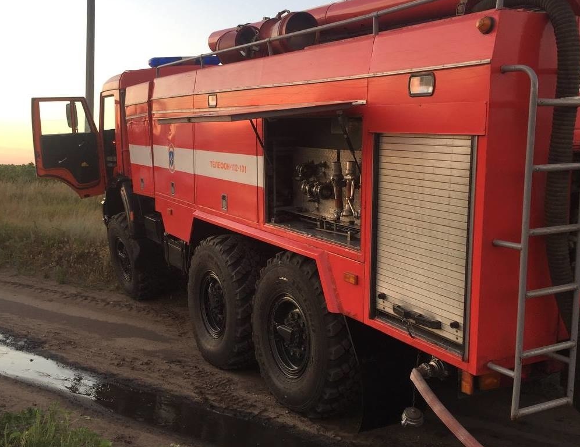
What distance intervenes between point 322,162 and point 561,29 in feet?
6.59

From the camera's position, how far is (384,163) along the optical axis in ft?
11.9

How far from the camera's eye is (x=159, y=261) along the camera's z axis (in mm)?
8037

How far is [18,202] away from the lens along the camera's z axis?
1463cm

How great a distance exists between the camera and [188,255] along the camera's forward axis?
21.2 ft

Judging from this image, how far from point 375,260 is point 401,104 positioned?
95 centimetres

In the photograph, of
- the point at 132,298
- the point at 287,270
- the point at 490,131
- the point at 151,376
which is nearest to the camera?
the point at 490,131

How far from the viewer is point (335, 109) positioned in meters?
3.68

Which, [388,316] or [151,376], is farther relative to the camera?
[151,376]

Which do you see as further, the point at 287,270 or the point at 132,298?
the point at 132,298

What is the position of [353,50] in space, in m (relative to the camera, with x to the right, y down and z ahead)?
(0.40, -1.10, 3.88)

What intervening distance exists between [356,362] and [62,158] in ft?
20.6

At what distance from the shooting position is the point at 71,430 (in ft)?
12.5

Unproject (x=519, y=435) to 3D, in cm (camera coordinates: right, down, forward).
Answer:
(161, 149, 434)

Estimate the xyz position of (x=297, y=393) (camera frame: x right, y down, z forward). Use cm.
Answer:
(5, 128, 458)

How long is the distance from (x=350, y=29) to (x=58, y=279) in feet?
20.3

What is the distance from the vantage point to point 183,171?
631 centimetres

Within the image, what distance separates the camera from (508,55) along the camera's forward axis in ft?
9.69

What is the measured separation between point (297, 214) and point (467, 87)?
2.15m

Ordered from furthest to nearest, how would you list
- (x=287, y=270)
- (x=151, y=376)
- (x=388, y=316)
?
1. (x=151, y=376)
2. (x=287, y=270)
3. (x=388, y=316)

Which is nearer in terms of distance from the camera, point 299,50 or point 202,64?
point 299,50

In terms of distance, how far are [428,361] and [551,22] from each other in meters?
2.03

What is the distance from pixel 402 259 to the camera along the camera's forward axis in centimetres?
354
